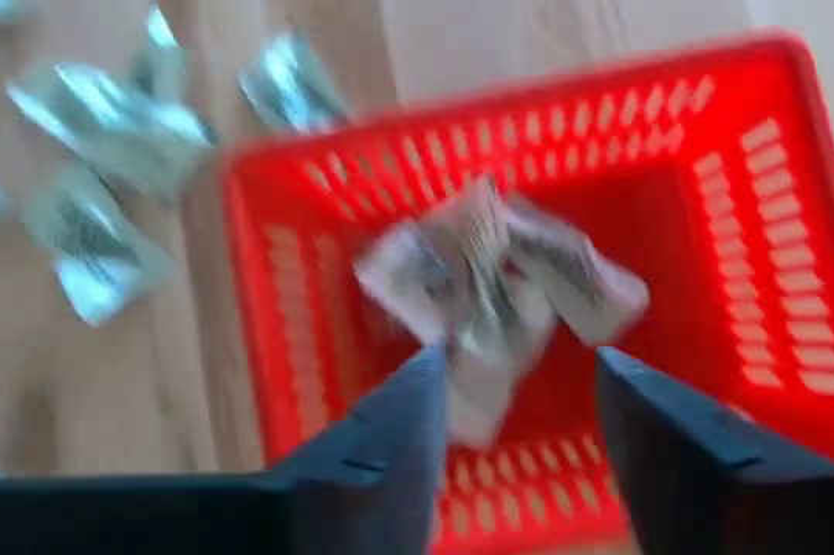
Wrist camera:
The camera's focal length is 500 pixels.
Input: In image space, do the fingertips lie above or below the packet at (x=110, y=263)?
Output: below
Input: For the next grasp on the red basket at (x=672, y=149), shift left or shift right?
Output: right
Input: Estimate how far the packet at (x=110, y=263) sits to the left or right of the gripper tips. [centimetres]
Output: 14.2 left
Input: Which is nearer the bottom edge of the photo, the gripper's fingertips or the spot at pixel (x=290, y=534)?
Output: the spot at pixel (x=290, y=534)
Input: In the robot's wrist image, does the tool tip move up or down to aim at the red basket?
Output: up
